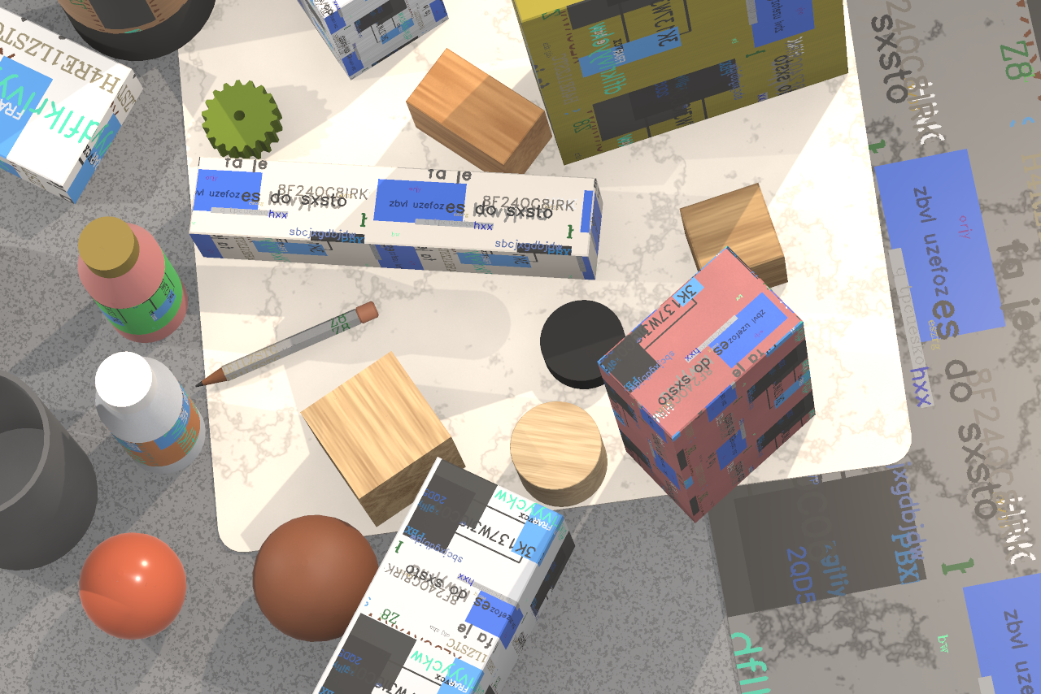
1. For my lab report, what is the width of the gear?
About 4 cm, judging by the image.
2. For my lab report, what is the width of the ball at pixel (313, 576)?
6 cm or so.
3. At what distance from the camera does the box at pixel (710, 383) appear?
The depth is 173 cm.
